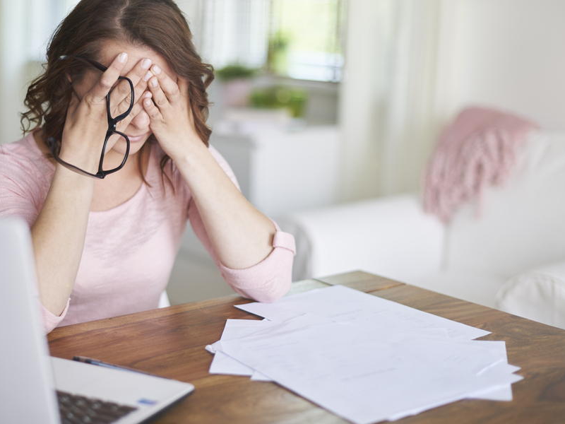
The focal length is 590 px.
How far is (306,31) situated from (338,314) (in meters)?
2.32

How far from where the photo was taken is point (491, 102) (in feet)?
7.30

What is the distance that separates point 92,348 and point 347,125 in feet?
6.23

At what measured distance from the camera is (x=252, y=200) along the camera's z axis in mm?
2216

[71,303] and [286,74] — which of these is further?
[286,74]

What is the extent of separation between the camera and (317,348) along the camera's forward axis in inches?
28.5

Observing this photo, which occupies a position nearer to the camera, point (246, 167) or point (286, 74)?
point (246, 167)

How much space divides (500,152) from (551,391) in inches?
53.4

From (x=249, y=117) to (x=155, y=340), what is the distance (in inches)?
69.4

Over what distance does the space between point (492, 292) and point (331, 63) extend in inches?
59.2

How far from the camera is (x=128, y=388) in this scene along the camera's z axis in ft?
1.96

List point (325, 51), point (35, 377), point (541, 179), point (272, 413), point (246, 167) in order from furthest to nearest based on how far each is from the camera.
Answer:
point (325, 51)
point (246, 167)
point (541, 179)
point (272, 413)
point (35, 377)

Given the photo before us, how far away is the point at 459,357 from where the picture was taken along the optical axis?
2.34ft

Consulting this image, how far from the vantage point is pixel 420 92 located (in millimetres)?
2335

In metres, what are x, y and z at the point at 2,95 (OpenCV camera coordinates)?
(-2.04, -0.85, 4.23)

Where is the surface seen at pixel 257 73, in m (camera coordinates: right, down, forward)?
(-0.13, -0.70, 3.00)

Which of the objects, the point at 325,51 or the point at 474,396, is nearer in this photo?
the point at 474,396

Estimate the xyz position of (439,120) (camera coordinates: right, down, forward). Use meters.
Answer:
(0.61, -0.35, 2.31)

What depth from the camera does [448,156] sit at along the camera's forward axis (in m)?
1.99

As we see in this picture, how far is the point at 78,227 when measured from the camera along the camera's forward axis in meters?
0.84

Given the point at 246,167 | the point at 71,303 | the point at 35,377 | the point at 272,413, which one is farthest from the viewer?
the point at 246,167

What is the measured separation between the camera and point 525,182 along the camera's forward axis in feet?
6.05

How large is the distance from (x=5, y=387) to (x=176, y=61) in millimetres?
642
